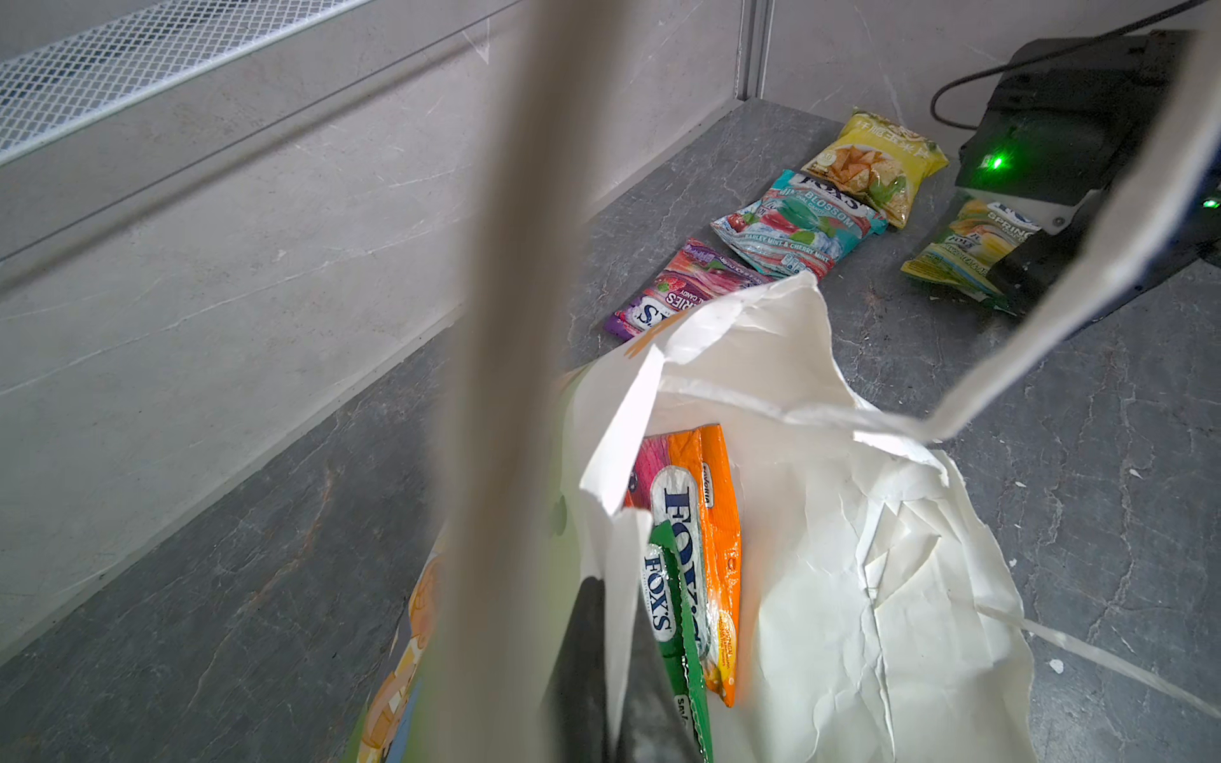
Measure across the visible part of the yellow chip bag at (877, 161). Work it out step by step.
Actual span: about 10.2 cm
Edge pixels: (856, 197), (899, 125)
Span in pixels = sqrt((899 - 856)^2 + (197 - 125)^2) = 84 px
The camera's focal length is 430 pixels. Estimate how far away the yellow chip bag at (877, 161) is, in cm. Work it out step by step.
Distance from the camera = focal length * actual span / span in pixels = 430 * 10.2 / 84 = 52.2 cm
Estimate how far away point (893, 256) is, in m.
0.47
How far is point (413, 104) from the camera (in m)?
0.40
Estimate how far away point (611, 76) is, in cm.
52.4
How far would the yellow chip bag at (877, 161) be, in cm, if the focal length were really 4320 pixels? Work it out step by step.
Distance from the camera = focal length * actual span / span in pixels = 4320 * 10.2 / 84 = 524.6 cm
